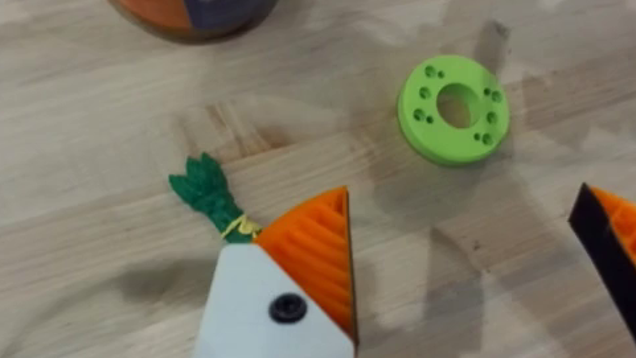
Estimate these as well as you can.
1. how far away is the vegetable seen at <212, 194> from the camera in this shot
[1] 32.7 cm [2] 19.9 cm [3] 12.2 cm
[1] 32.7 cm
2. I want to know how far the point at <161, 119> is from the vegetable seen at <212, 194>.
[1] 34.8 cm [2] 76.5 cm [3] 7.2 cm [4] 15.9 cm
[3] 7.2 cm
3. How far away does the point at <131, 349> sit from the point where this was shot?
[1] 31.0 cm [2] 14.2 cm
[1] 31.0 cm
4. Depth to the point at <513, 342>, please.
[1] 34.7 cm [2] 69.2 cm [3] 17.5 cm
[1] 34.7 cm
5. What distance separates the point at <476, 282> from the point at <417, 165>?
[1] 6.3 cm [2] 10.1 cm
[2] 10.1 cm
